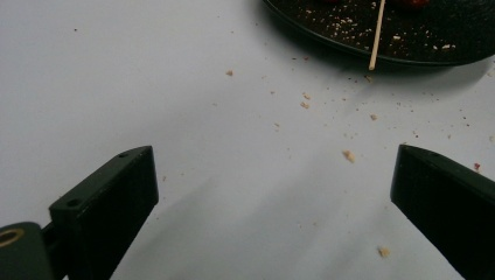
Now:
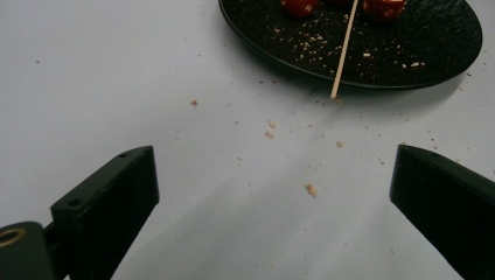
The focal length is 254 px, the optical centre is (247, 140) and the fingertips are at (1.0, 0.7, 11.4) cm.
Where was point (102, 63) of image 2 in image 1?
[137, 34]
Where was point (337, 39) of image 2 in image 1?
[367, 23]
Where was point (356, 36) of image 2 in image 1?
[385, 22]
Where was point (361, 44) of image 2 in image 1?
[390, 29]
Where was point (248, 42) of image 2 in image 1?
[283, 17]
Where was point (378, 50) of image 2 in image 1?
[408, 34]
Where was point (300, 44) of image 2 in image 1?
[332, 25]
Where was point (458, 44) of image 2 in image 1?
[487, 31]
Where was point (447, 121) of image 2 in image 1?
[478, 102]
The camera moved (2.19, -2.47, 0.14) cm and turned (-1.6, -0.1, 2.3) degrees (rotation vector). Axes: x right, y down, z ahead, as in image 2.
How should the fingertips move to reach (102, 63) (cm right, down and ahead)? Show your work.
In image 1: (137, 34)
Lens distortion: small
Corrected for the turn = (137, 34) rotated by (1.6, 0.1, -2.3) degrees = (132, 30)
Shift in y = 30 - 63 = -33 px
Pixels from centre = 30 - 140 = -110 px
Depth = (focal length * move down - pixels from centre * move ahead) / shift = (254 * (-2.47) - (-110) * 0.14) / (-33) = (-627.38 - (-15.4)) / (-33) = -611.98 / (-33) = 18.5 cm
Right of the camera = (x - centre x) * depth / focal length = (102 - 247) * 18.5 / 254 = -10.6 cm
Down from the camera = (y - centre y) * depth / focal length = (63 - 140) * 18.5 / 254 = -5.6 cm
Offset = (right, down, depth) - fingertips = (-10.6, -5.6, 18.5) - (1.0, 0.7, 11.4) = (-11.6, -6.3, 7.1) cm
If I closed now, would that point be between the fingertips? no
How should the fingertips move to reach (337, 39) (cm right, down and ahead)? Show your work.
In image 1: (367, 23)
Lens distortion: small
Corrected for the turn = (367, 23) rotated by (1.6, 0.1, -2.3) degrees = (364, 9)
Shift in y = 9 - 39 = -30 px
Pixels from centre = 9 - 140 = -131 px
Depth = (focal length * move down - pixels from centre * move ahead) / shift = (254 * (-2.47) - (-131) * 0.14) / (-30) = (-627.38 - (-18.34)) / (-30) = -609.04 / (-30) = 20.3 cm
Right of the camera = (x - centre x) * depth / focal length = (337 - 247) * 20.3 / 254 = 7.2 cm
Down from the camera = (y - centre y) * depth / focal length = (39 - 140) * 20.3 / 254 = -8.1 cm
Offset = (right, down, depth) - fingertips = (7.2, -8.1, 20.3) - (1.0, 0.7, 11.4) = (6.2, -8.8, 8.9) cm
If I closed now, would that point be between the fingertips? no
